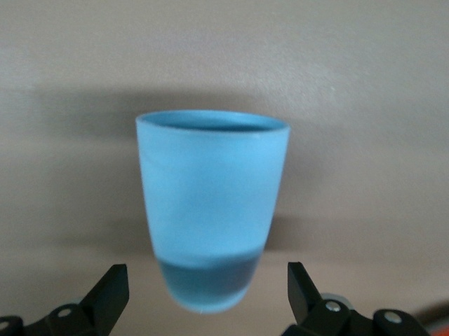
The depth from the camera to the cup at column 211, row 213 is 11.7 cm.
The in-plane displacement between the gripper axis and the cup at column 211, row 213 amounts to 0.4 cm to the right and 4.5 cm up.
